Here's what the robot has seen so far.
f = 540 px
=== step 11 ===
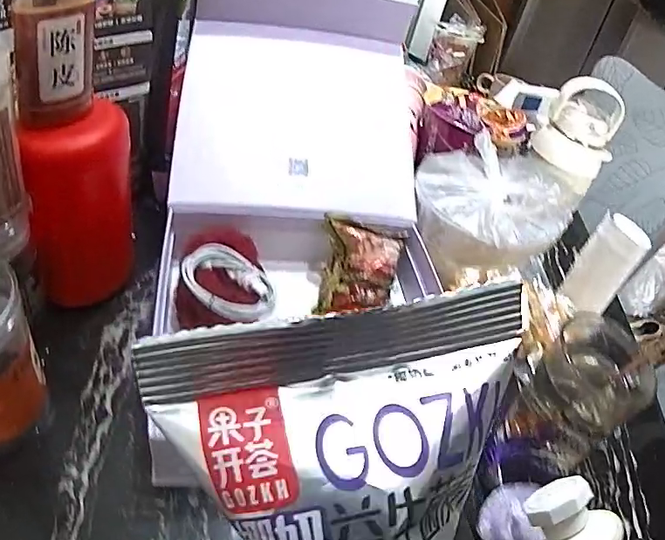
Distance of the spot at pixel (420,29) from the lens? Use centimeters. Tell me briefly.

Approximately 106.9 cm.

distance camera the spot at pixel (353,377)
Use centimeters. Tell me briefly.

I'd say 8.4 cm.

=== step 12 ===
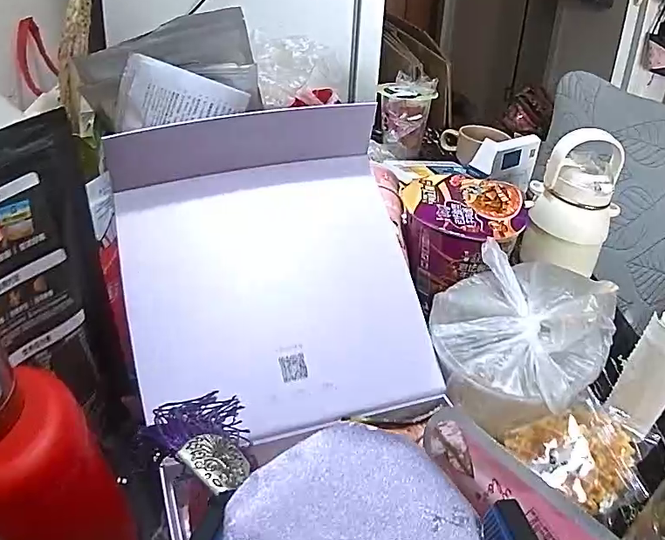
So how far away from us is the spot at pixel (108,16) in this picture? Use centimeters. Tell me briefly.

About 83.1 cm from the camera.

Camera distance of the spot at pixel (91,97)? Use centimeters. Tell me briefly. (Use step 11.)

Approximately 35.4 cm.

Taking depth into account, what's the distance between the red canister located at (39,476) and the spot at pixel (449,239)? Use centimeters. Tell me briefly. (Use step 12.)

roughly 41.3 cm

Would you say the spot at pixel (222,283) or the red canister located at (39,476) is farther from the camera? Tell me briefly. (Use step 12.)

That would be the spot at pixel (222,283).

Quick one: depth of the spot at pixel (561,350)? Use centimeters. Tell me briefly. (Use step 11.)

Roughly 33.4 cm from the viewpoint.

